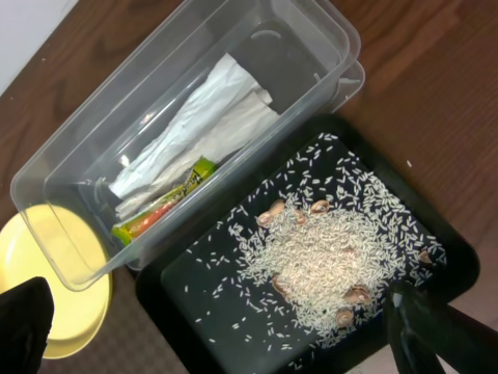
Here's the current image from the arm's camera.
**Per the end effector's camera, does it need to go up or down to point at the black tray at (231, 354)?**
Down

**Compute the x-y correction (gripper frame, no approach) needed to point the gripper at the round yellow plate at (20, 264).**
Left by 25.9 cm, then down by 20.8 cm

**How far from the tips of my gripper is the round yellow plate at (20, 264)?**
43.9 cm

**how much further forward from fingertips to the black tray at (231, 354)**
17.7 cm

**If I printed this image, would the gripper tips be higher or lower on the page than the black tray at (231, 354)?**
Higher

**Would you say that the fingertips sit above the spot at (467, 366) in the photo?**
Yes

